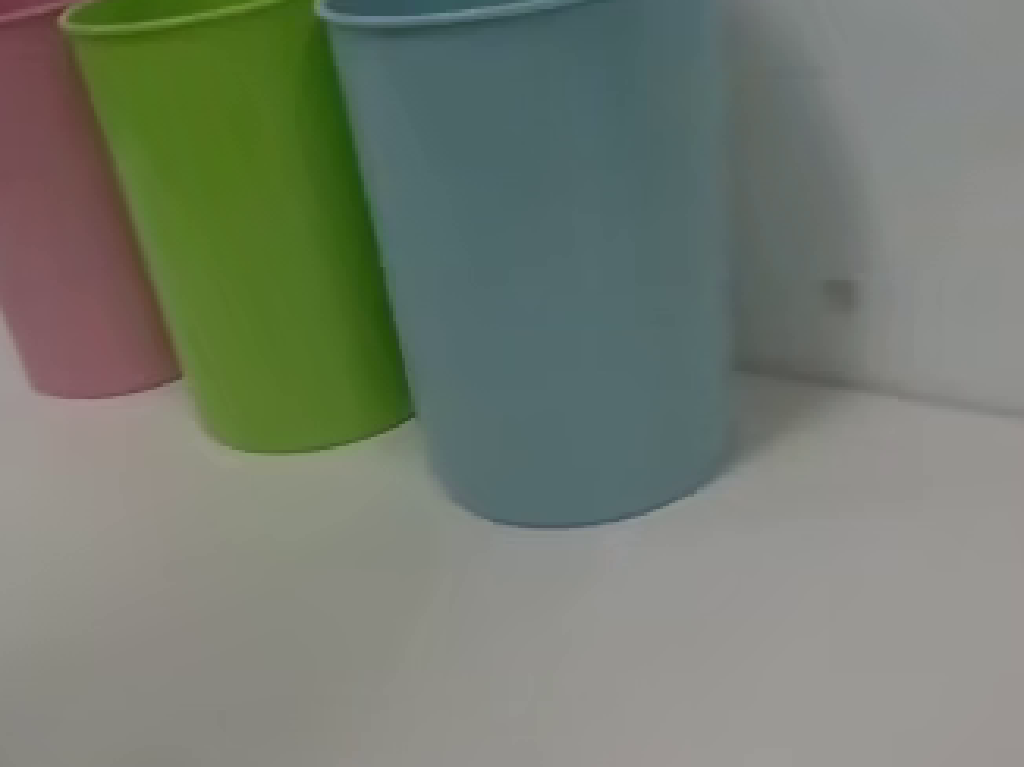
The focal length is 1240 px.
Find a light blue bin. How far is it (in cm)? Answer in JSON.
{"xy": [548, 177], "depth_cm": 46.1}
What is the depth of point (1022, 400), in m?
0.556
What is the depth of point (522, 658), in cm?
47.5
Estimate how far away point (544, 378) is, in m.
0.509
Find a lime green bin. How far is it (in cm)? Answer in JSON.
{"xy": [227, 136], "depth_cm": 55.6}
